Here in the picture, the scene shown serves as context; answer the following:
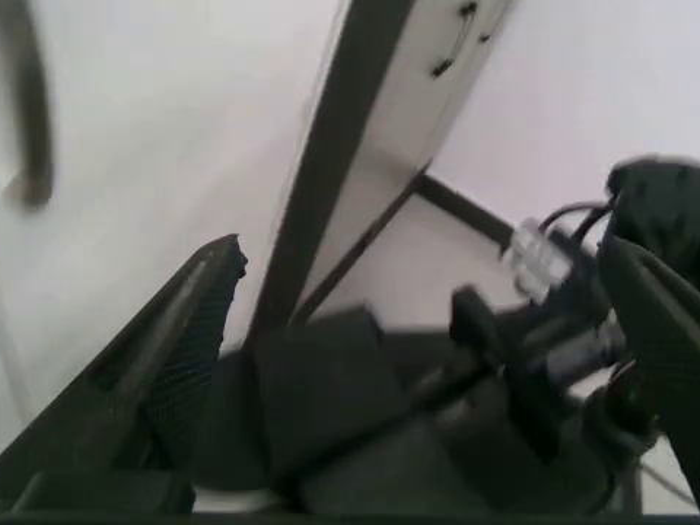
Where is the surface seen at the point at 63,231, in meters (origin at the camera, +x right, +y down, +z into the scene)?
(-0.122, -0.013, 0.212)

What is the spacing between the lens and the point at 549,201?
1.288 metres

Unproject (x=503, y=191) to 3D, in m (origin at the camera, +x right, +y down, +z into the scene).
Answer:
(0.440, -0.202, 1.327)

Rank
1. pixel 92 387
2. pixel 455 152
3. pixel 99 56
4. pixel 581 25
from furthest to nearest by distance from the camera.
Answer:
pixel 455 152
pixel 581 25
pixel 99 56
pixel 92 387

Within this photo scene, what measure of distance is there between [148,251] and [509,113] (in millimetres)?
1134

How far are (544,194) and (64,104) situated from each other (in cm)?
128.5

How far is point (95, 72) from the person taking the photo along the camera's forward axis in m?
0.201

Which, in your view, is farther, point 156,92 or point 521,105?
point 521,105

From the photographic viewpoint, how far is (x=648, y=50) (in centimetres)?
100.6

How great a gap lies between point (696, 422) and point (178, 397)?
9.8 centimetres

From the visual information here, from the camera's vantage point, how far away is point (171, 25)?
23.3 cm

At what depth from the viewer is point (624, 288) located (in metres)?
0.109

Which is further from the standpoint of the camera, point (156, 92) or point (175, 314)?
point (156, 92)

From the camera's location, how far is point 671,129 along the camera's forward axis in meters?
1.076

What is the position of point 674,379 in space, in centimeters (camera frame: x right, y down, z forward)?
(6.5, 2.4, 9.0)

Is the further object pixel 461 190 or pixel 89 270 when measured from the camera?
pixel 461 190

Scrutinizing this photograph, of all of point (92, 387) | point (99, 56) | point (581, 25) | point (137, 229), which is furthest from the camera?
point (581, 25)

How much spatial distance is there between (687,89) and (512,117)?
0.390 m

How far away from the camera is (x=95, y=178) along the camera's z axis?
0.219 m

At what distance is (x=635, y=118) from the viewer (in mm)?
1095

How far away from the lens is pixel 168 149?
25.9cm

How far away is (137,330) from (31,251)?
13.8 cm

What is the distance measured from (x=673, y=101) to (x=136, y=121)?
1.201m
